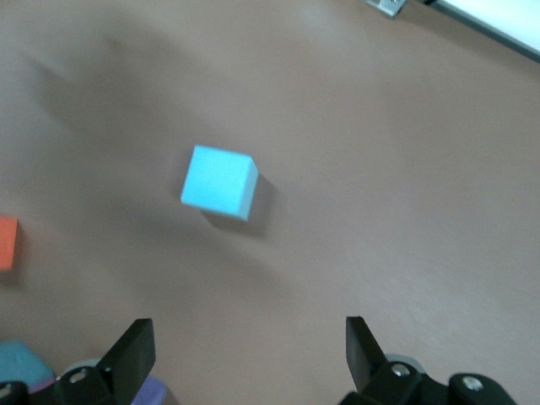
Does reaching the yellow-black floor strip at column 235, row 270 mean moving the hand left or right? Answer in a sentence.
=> I can't find the yellow-black floor strip in this picture.
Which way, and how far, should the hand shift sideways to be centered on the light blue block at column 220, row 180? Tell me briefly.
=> Something like 3.8 cm left.
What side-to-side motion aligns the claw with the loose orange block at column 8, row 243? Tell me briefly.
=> 30.2 cm left.
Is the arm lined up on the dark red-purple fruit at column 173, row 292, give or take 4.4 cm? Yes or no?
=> This image doesn't seem to have a dark red-purple fruit in it.
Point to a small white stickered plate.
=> I don't see any small white stickered plate in this image.
